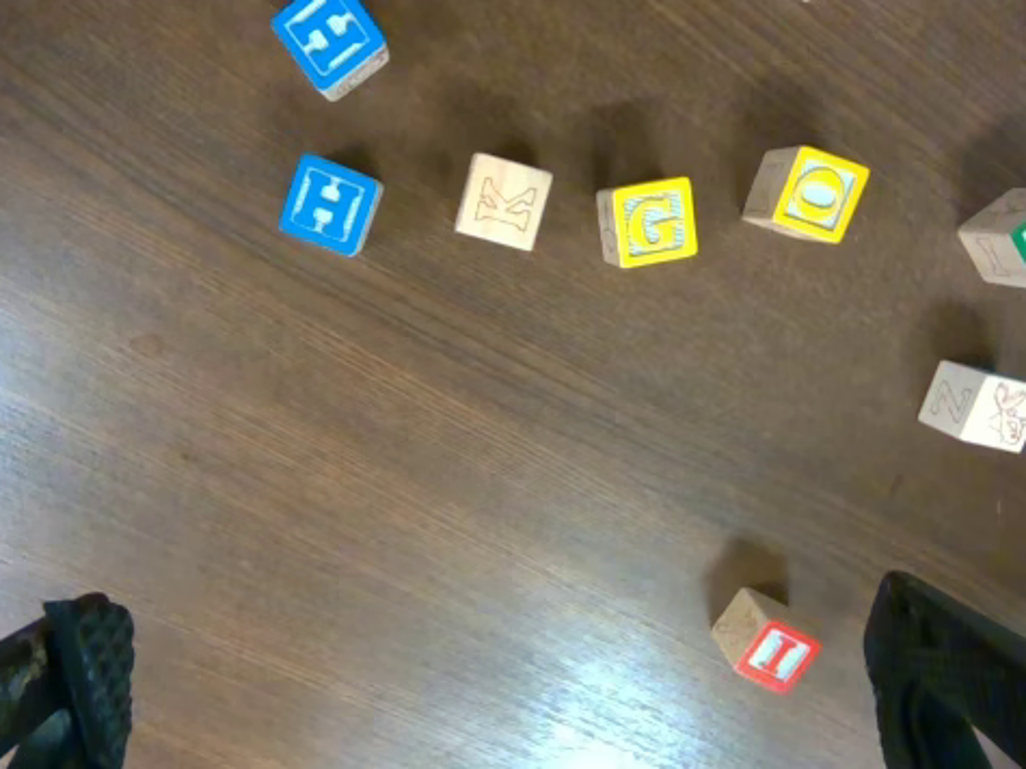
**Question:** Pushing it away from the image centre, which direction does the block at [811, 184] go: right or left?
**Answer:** Right

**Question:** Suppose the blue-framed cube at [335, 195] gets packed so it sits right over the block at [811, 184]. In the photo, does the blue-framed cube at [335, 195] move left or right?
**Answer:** Right

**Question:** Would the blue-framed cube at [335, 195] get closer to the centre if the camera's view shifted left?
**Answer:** Yes

